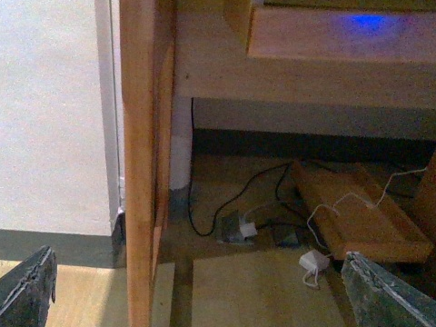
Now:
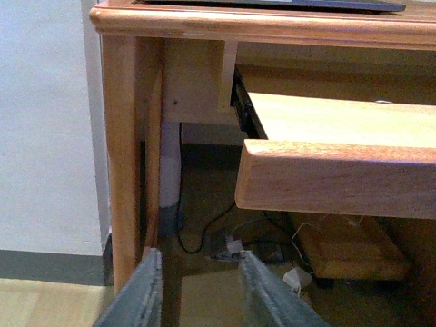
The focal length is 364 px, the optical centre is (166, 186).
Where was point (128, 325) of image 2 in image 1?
on the gripper
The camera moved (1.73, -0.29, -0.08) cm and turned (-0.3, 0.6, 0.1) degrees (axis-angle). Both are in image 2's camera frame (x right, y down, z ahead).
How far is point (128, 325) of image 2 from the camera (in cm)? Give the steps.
In image 1: it moves with the camera, so can't triangulate
Estimated depth: about 7.0 cm
